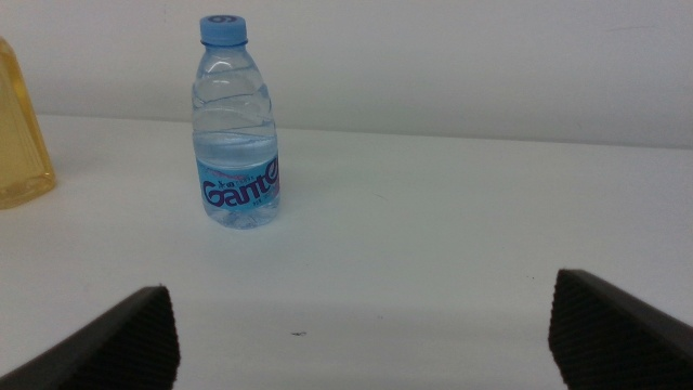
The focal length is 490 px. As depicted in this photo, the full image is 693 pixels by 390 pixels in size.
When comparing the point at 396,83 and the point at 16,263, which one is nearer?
the point at 16,263

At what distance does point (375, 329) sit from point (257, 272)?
3.98 inches

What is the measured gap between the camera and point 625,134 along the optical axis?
0.65 metres

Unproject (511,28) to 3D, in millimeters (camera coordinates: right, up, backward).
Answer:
(204, 199, -579)

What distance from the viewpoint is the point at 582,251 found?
1.352ft

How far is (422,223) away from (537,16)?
31.3cm

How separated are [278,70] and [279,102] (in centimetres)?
4.1

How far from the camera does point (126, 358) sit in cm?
9.9

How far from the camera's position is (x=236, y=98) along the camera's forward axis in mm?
364

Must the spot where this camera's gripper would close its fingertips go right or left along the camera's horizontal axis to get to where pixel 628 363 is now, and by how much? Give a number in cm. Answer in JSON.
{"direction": "right", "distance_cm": 4.5}

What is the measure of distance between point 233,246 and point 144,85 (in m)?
0.33

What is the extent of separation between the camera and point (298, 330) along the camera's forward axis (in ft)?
1.06

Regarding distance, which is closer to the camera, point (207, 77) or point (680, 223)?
point (207, 77)

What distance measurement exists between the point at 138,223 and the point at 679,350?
1.318 feet

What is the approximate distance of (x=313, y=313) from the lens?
336mm

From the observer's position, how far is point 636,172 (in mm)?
542

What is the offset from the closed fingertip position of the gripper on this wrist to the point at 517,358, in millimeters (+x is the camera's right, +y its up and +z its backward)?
(107, -71, -195)

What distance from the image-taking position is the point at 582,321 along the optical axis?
10.4cm

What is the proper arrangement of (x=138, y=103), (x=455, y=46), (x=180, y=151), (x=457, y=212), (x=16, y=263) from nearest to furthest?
1. (x=16, y=263)
2. (x=457, y=212)
3. (x=180, y=151)
4. (x=455, y=46)
5. (x=138, y=103)

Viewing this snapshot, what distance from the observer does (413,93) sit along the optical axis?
2.047ft

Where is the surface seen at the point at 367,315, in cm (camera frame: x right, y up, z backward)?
(2.0, -8.2, -33.7)

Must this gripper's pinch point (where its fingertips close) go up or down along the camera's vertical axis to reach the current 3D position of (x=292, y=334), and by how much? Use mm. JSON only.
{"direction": "down", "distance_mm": 57}

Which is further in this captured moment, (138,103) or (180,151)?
(138,103)

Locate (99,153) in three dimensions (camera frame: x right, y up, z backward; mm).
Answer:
(-249, 46, -512)

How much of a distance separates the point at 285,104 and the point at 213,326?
373 millimetres

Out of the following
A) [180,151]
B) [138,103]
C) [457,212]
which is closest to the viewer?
[457,212]

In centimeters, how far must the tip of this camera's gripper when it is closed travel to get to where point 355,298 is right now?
23.5
